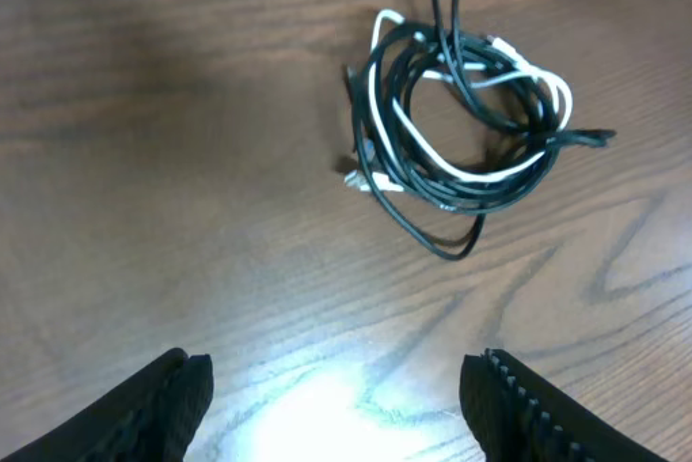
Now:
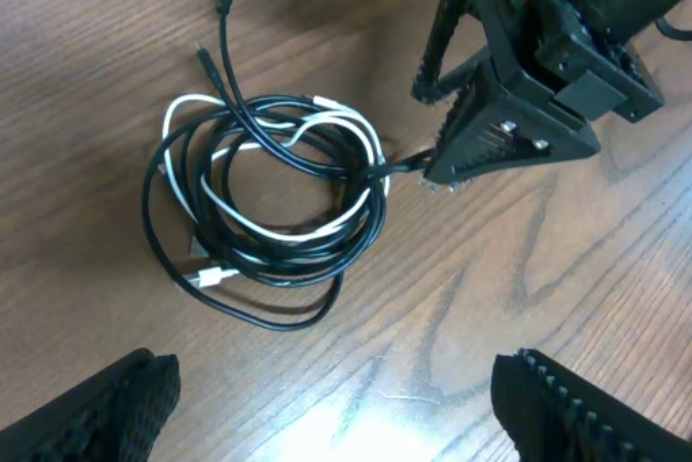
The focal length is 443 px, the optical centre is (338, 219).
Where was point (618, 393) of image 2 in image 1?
[649, 405]
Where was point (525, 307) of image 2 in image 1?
[598, 301]
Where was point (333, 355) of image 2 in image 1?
[421, 279]
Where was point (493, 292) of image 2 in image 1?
[575, 276]
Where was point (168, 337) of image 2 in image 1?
[284, 210]
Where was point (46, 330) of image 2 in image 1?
[178, 164]
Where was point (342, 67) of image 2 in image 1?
[516, 16]
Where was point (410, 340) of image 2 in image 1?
[491, 291]
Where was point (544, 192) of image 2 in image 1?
[650, 204]
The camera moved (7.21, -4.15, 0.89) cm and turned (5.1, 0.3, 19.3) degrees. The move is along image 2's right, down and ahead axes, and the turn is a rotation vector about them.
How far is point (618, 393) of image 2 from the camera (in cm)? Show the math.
In image 1: (649, 405)
Lens distortion: small
Without the rotation = (649, 405) rotated by (-5.1, -0.3, -19.3) degrees = (707, 333)
Parallax in x = 707 - 618 = 89 px
Pixels from centre = 707 - 338 = 369 px
Depth = (focal length * move right - pixels from centre * move ahead) / parallax = (443 * 7.21 - 369 * 0.89) / 89 = (3194.03 - 328.41) / 89 = 2865.62 / 89 = 32.2 cm
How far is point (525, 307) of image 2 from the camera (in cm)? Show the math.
In image 1: (598, 301)
Lens distortion: small
Without the rotation = (598, 301) rotated by (-5.1, -0.3, -19.3) degrees = (617, 250)
Parallax in x = 617 - 525 = 92 px
Pixels from centre = 617 - 338 = 279 px
Depth = (focal length * move right - pixels from centre * move ahead) / parallax = (443 * 7.21 - 279 * 0.89) / 92 = (3194.03 - 248.31) / 92 = 2945.72 / 92 = 32.0 cm
